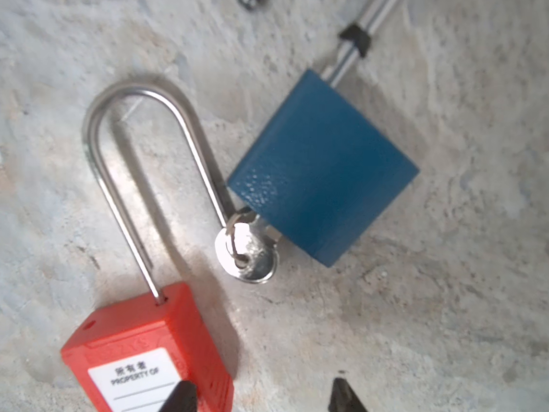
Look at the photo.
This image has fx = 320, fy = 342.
For a grab at the centre of this view, which way should the robot correct to get the padlock shackle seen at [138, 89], right or left?
Answer: left
Should a centred tool travel away from or towards the right side of the frame to grab the padlock shackle?
Answer: away from
